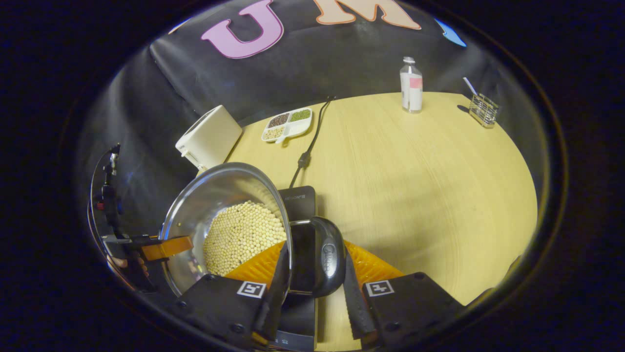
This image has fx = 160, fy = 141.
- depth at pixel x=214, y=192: 0.225 m
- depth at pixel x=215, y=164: 0.421 m
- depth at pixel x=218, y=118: 0.425 m
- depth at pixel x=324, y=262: 0.105 m
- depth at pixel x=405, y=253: 0.181 m
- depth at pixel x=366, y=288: 0.061 m
